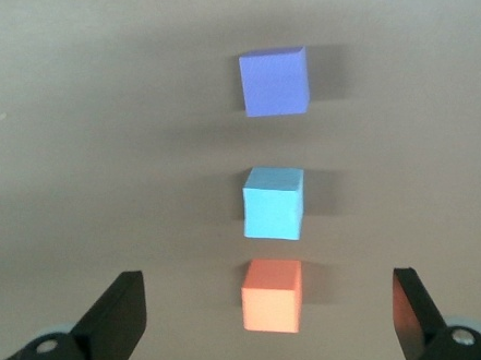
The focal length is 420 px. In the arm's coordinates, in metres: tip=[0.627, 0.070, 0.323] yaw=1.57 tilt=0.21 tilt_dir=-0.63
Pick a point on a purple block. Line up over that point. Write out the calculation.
Purple block: at (276, 82)
Going straight down, the gripper lands at: (319, 96)
Error right in the image ≈ -0.038 m
Error up in the image ≈ 0.027 m
Image right, in the arm's axes = (cos(yaw), sin(yaw)) = (cos(1.57), sin(1.57)) = (0.001, 1.000)
Image up, in the arm's axes = (-sin(yaw), cos(yaw)) = (-1.000, 0.001)
Move = error right · image right + error up · image up = -0.038 · (0.001, 1.000) + 0.027 · (-1.000, 0.001) = (-0.027, -0.038) m
New position = tip + move = (0.627, 0.070) + (-0.027, -0.038) = (0.600, 0.032) m
Length of the move = √((-0.027)² + (-0.038)²) = 0.047 m
Already lined up (within 0.02 m)? 0.047 ≥ 0.02, so no
